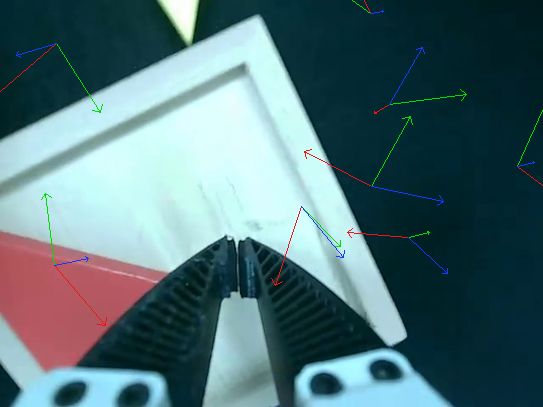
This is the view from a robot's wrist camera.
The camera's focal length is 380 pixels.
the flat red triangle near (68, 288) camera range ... 12.6 centimeters
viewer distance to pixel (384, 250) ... 14.9 centimeters
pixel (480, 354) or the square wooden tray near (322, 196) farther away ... pixel (480, 354)
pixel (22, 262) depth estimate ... 12.2 centimeters
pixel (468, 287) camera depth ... 15.7 centimeters
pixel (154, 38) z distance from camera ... 12.2 centimeters
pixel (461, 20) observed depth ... 13.8 centimeters
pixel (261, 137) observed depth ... 13.3 centimeters
